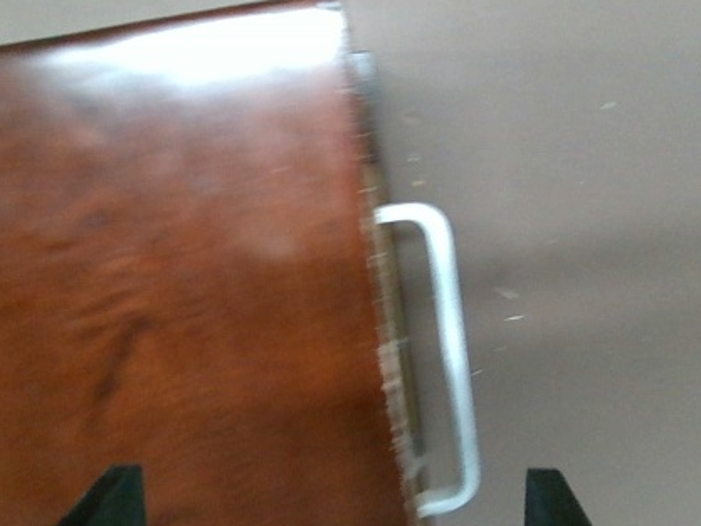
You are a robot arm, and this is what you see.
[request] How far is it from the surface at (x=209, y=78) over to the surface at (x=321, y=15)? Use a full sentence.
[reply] The distance separating the surface at (x=209, y=78) and the surface at (x=321, y=15) is roughly 4.9 centimeters.
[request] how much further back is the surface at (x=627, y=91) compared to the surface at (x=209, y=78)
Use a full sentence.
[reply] From the camera, the surface at (x=627, y=91) is more distant than the surface at (x=209, y=78) by 20.0 centimeters.
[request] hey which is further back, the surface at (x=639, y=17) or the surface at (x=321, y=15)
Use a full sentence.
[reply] Of the surface at (x=639, y=17) and the surface at (x=321, y=15), the more remote from the camera is the surface at (x=639, y=17).
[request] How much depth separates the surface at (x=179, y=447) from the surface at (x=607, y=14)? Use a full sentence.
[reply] Measured from the camera, the surface at (x=607, y=14) sits behind the surface at (x=179, y=447) by 16.0 centimeters.
